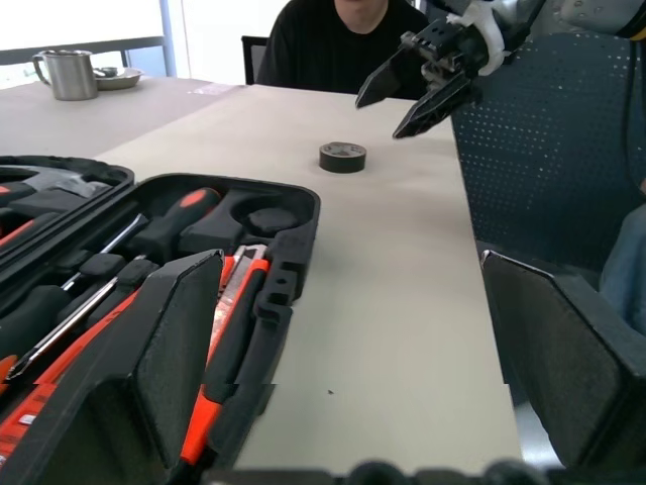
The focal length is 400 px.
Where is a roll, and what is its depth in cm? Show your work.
Position in the image: (342, 156)
Edges: (319, 157), (365, 157)
Apparent size = 365 - 319 = 46 px
Actual size ~ 4.9 cm
Distance = focal length * actual size / apparent size = 400 * 4.9 / 46 = 42.6 cm
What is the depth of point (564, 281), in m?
0.075
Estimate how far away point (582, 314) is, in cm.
6.7
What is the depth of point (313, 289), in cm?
24.2
